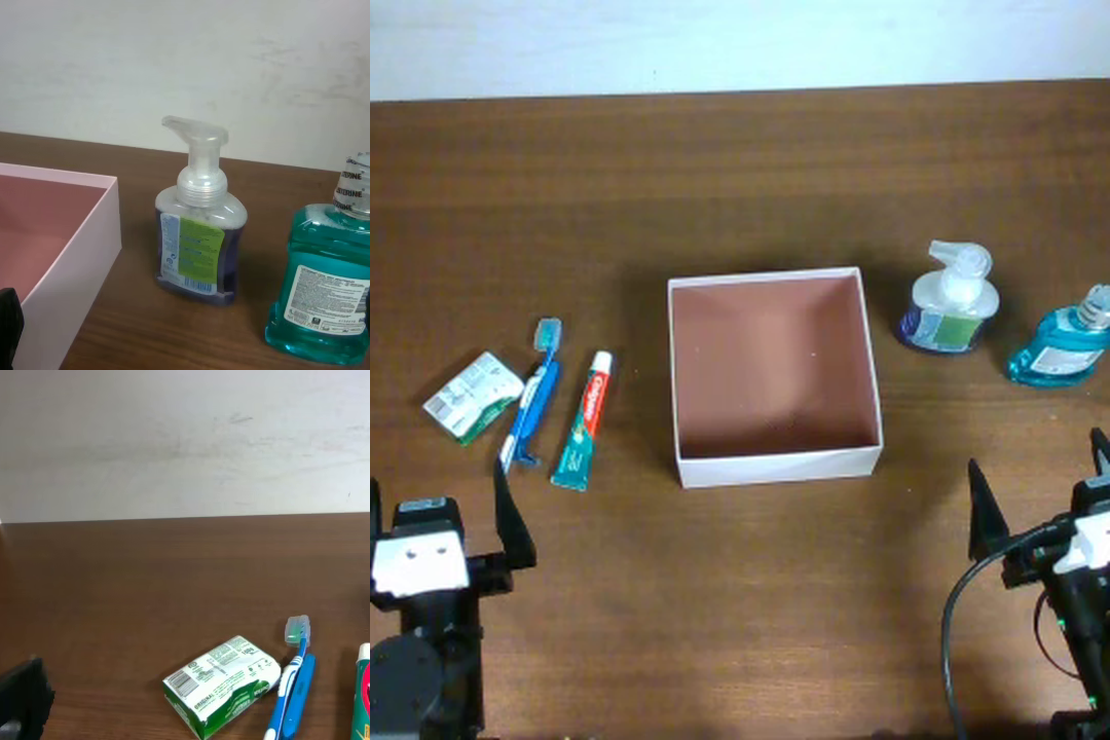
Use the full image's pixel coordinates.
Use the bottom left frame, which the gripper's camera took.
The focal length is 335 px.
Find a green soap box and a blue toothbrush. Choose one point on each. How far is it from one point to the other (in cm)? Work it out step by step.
Green soap box: pixel (221, 684), depth ≈ 25.8 cm
Blue toothbrush: pixel (292, 677), depth ≈ 27.8 cm
Difference in the image plane ≈ 6.0 cm
Depth difference = 27.8 - 25.8 = 2.0 cm
Straight-line distance = √(difference in the image plane² + depth difference²) = √(6.0² + 2.0²) = 6.3 cm
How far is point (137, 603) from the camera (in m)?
0.417
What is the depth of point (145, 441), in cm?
58.8
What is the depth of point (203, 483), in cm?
61.2
